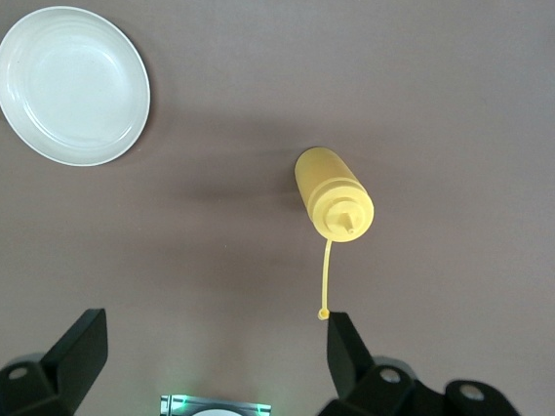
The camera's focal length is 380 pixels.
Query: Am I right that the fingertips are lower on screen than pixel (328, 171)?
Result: Yes.
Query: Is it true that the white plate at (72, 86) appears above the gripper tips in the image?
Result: Yes.
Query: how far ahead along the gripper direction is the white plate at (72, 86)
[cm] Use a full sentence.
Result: Depth-wise, along the approach, the white plate at (72, 86) lies in front of the fingers by 35.4 cm.
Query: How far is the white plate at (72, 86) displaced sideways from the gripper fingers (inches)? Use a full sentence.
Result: For the fingers to line up with the white plate at (72, 86), the hand should shift 8.4 in left.
